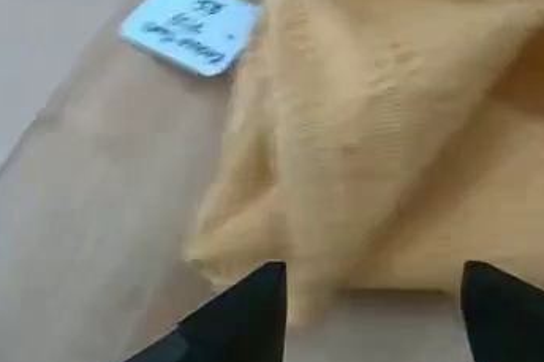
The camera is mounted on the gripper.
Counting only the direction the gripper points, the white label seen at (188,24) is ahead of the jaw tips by ten centimetres.
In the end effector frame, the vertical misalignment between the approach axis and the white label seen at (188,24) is five centimetres up.
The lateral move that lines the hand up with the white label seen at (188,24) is six centimetres left.
